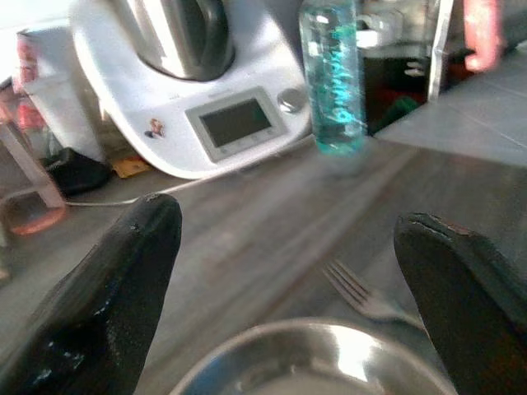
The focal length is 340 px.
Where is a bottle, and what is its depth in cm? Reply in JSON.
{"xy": [328, 20], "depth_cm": 37.8}
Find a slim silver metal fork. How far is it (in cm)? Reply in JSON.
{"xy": [368, 302], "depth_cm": 23.8}
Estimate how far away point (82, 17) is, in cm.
43.7
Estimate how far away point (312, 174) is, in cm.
42.5
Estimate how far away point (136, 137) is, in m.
0.41
